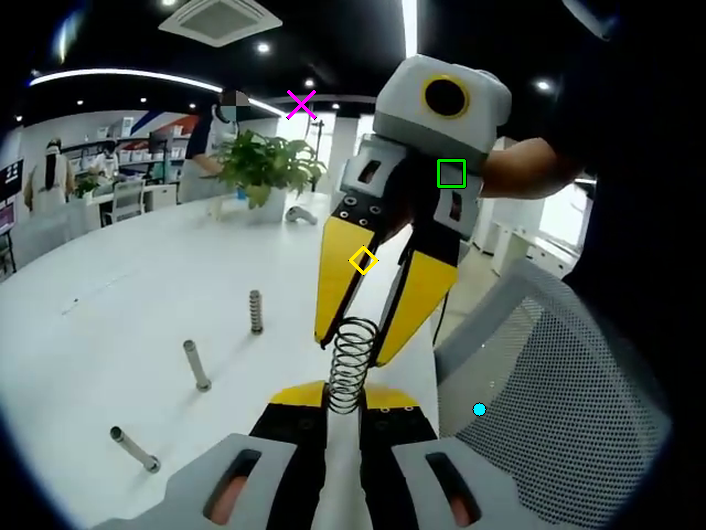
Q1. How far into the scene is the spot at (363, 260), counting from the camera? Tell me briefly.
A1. Looks like 83 millimetres.

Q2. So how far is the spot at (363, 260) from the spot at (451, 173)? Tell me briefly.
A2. It comes to 88 millimetres.

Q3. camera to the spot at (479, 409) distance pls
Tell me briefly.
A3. Around 197 millimetres.

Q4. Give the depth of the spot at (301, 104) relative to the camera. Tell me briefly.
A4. That's 4323 millimetres.

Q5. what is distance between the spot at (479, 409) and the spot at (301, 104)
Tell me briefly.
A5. ~5957 millimetres

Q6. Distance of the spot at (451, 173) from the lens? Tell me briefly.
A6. It's roughly 123 millimetres from the lens.

